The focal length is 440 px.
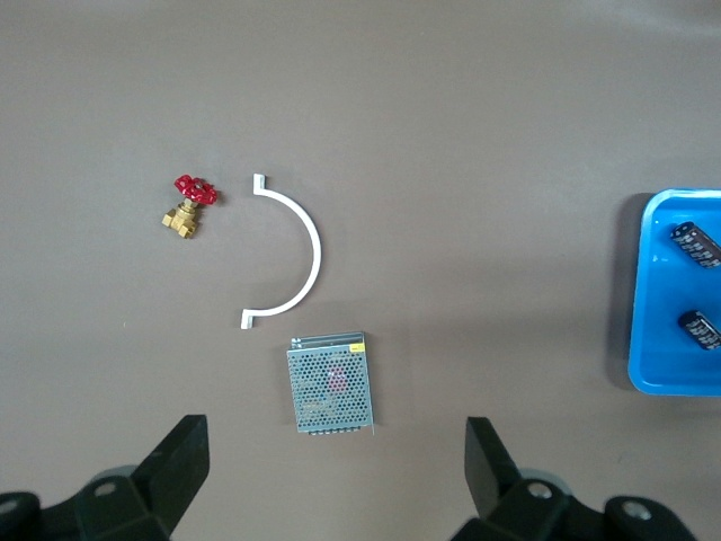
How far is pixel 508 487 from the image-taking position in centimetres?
11.2

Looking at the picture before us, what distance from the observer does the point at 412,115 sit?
0.554 meters

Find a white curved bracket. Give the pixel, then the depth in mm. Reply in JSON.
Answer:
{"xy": [317, 254], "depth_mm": 553}

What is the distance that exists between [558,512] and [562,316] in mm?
532

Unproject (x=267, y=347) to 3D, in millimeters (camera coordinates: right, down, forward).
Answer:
(-130, 97, 587)

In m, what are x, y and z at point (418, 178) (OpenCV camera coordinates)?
(0.070, -0.124, 0.563)

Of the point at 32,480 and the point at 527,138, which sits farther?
the point at 32,480

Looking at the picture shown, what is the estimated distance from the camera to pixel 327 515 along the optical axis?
2.014 ft

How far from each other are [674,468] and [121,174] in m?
0.849

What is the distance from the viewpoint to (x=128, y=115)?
55.5 cm

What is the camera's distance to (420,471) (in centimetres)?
60.5

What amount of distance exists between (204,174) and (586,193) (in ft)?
1.626

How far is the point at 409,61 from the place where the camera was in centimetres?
54.7

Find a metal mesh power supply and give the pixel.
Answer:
(329, 383)

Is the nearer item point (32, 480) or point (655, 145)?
point (655, 145)

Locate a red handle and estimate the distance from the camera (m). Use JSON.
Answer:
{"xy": [203, 193], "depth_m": 0.528}

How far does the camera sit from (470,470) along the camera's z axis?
0.477ft

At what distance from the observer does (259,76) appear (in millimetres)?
549

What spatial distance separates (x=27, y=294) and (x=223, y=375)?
283 mm
